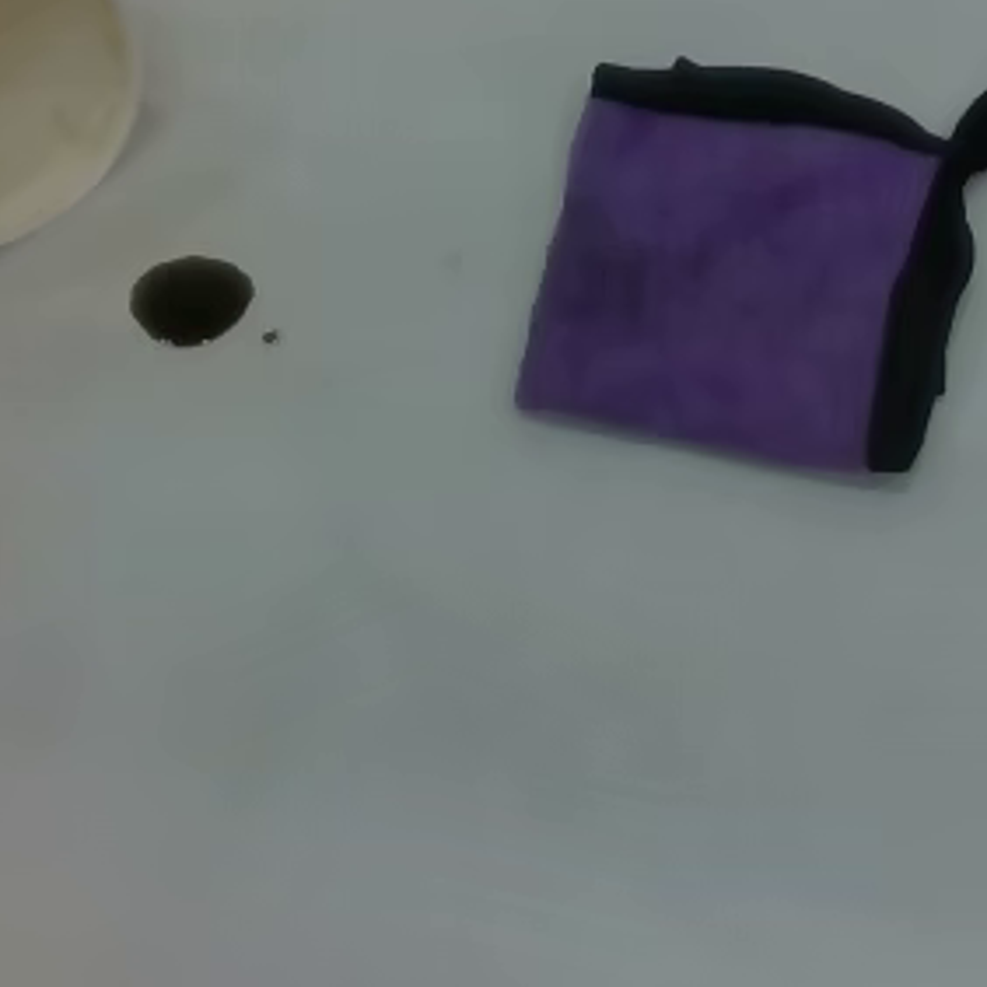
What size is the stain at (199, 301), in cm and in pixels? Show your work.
Physical size ~ 3.4 cm
Endpoints: (131, 301), (250, 301)
Size in the image = 250 - 131 = 119 px
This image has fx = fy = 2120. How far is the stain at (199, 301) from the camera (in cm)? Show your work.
Distance from the camera = focal length * physical size / size in the image = 2120 * 3.4 / 119 = 60.6 cm
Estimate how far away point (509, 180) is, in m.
0.616
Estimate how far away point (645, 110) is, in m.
0.616
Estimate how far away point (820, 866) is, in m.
0.500
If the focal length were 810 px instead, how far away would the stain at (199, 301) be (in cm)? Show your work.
Distance from the camera = focal length * physical size / size in the image = 810 * 3.4 / 119 = 23.1 cm
